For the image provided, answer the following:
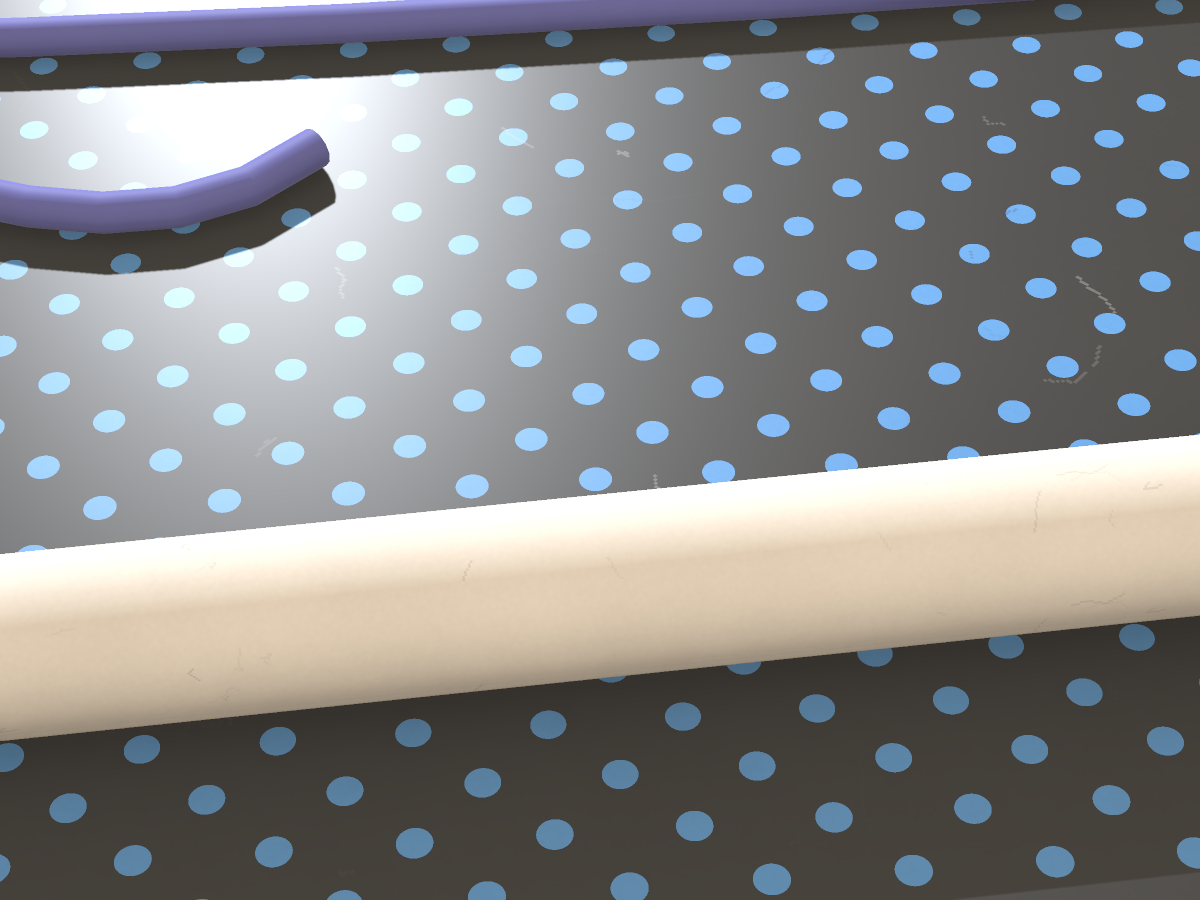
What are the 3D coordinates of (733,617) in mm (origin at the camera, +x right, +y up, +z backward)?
(18, -22, -336)

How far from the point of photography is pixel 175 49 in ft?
1.488

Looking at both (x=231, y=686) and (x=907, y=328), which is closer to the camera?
(x=231, y=686)

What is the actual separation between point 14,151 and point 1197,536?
213 mm

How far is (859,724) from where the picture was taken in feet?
1.132

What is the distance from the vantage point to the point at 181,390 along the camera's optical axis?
1.291ft

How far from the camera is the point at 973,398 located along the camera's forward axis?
0.389 m

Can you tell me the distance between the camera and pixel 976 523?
338 millimetres

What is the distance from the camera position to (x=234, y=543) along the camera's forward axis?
336mm

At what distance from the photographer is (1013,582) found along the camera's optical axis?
33.8 cm

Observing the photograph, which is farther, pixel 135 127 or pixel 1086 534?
pixel 135 127

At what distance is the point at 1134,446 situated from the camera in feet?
1.140

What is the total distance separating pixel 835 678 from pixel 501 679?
47mm

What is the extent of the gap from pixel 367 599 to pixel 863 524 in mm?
66

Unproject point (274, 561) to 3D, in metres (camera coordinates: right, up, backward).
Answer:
(-0.042, -0.015, -0.334)

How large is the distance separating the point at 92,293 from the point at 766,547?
0.133 m

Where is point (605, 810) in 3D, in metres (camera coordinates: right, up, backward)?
(0.001, -0.047, -0.336)

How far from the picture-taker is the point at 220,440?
0.386 m

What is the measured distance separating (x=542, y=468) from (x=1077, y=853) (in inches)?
3.92

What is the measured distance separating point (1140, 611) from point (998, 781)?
3.0 centimetres

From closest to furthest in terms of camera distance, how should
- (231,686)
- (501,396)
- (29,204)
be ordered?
1. (231,686)
2. (501,396)
3. (29,204)

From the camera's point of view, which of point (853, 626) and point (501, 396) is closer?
point (853, 626)

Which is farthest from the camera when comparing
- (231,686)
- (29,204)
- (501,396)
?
(29,204)
